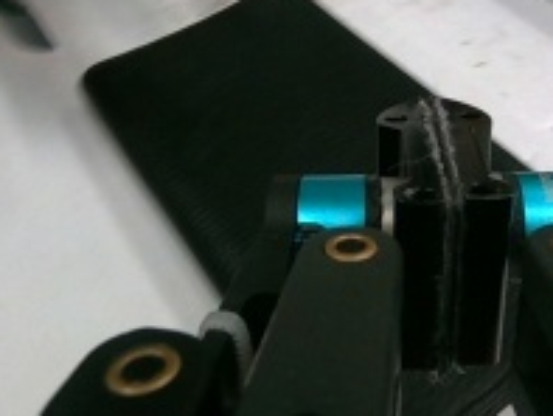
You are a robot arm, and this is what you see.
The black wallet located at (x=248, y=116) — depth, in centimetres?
It's roughly 21.6 cm from the lens.
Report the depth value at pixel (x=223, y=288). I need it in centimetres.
18.2 cm or so.
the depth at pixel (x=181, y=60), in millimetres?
Estimated at 243 mm.
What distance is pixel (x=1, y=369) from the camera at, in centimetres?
It's 19.3 cm away.
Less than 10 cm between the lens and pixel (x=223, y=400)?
yes
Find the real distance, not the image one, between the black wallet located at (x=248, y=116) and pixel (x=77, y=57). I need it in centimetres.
I get 10.7 cm.
